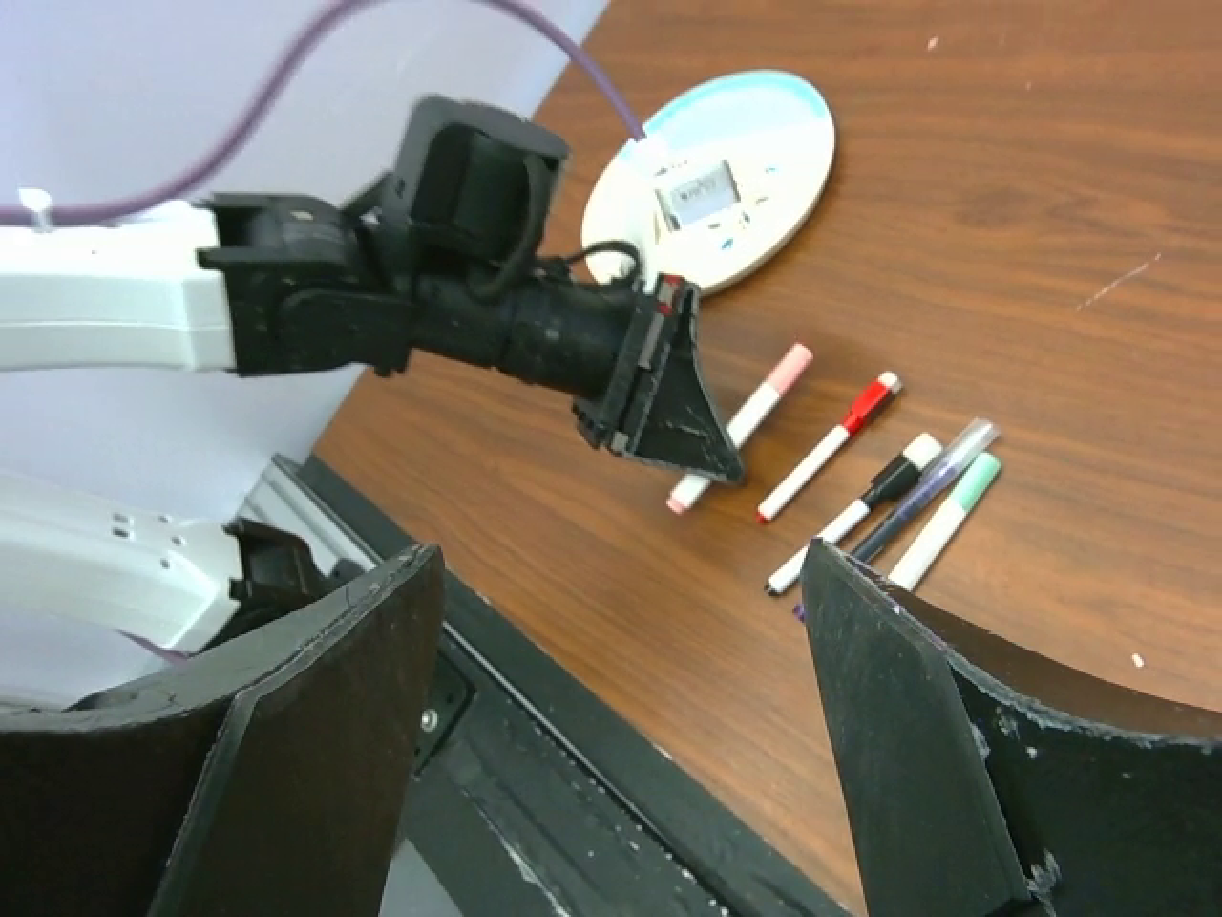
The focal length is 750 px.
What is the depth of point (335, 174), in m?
0.687
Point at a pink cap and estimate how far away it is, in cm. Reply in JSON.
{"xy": [795, 362], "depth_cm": 44.4}
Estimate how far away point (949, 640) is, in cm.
9.3
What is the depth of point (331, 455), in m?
0.713
